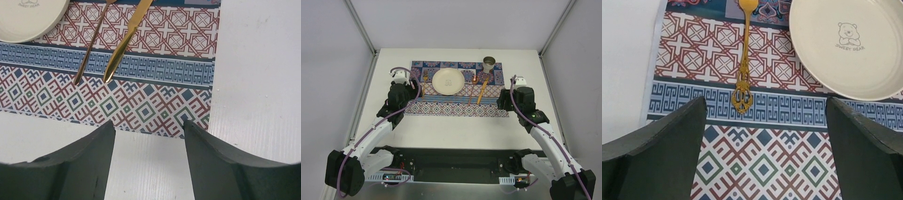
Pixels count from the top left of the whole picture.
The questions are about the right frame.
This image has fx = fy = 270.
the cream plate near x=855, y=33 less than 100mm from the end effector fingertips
no
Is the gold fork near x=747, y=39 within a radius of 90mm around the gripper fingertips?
no
